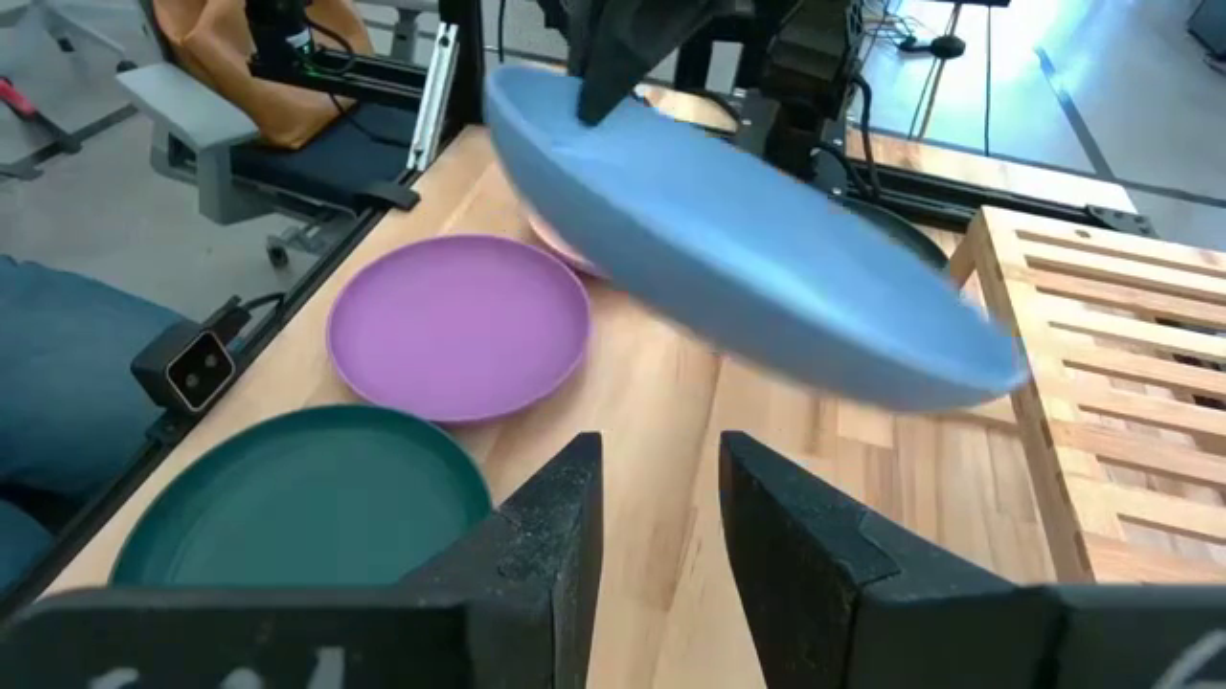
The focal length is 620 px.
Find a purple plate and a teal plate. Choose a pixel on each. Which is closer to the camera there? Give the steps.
Purple plate: pixel (462, 314), depth ~ 50.3 cm
Teal plate: pixel (330, 498), depth ~ 38.1 cm
Compare the depths: 38.1 < 50.3
Answer: teal plate
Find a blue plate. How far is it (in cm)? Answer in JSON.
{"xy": [709, 213], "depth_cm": 26.8}
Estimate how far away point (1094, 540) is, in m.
0.22
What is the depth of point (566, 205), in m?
0.16
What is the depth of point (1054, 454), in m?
0.25
